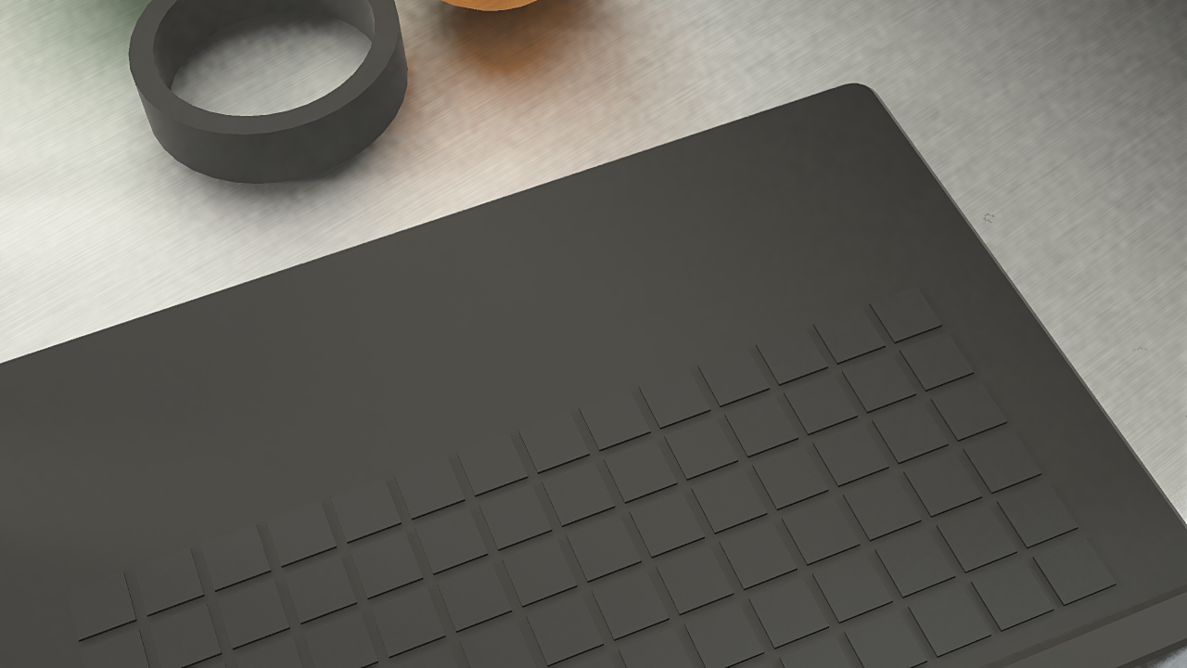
From the surface at (362, 538) to the surface at (1061, 411) it is 0.20 m.
The surface at (362, 538) appears at a camera distance of 0.48 m.
In this image, the depth of the surface at (580, 361) is roughly 0.51 m.
